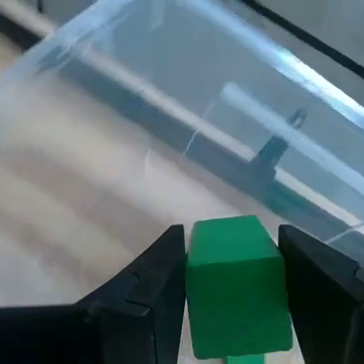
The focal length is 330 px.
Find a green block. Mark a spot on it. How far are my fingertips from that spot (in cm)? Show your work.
Where the fingertips would meet: at (237, 238), depth ≈ 10.9 cm
Green block: at (236, 283), depth ≈ 8.8 cm
Forward = object depth − fingertip depth = 8.8 − 10.9 = -2.1 cm
Right of the fingertips ≈ -0.2 cm
Down from the fingertips ≈ 0.9 cm
Straight-line distance = √(forward² + right² + down²) = √((-2.1)² + (-0.2)² + 0.9²) = 2.3 cm
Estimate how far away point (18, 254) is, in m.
0.25
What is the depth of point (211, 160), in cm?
30.2
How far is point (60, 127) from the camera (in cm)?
28.9
